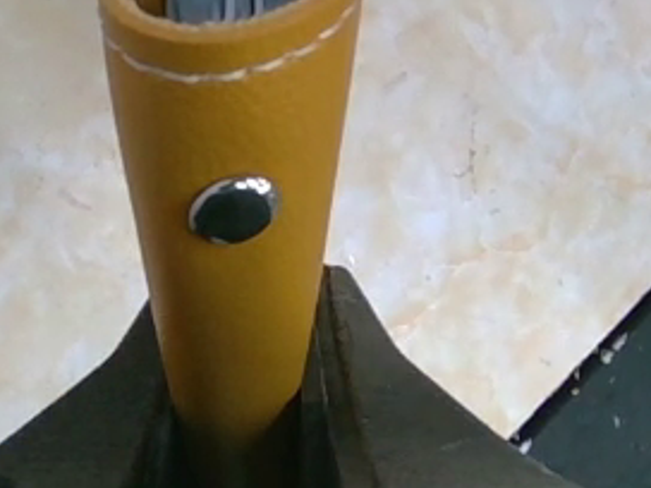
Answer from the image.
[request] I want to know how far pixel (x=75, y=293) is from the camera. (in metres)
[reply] 0.320
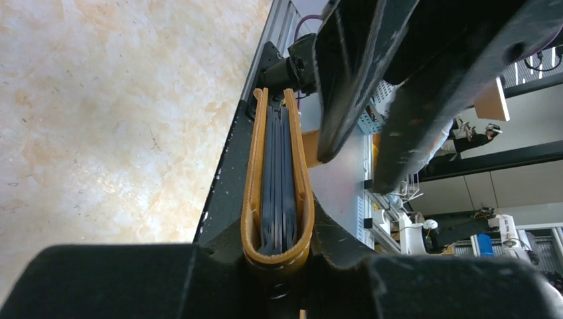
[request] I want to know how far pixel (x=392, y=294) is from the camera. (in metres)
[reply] 0.039
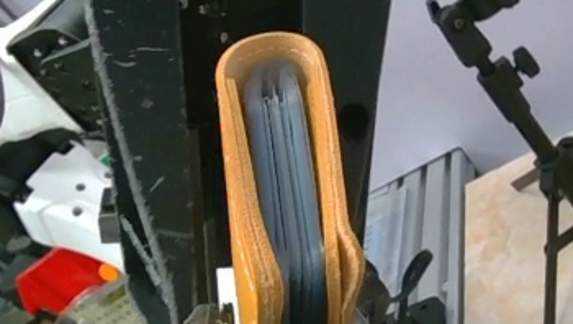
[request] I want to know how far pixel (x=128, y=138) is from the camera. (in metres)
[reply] 0.164
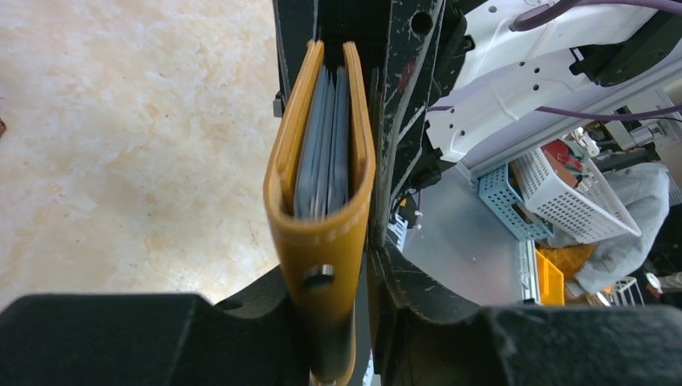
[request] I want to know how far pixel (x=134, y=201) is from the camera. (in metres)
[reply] 0.352
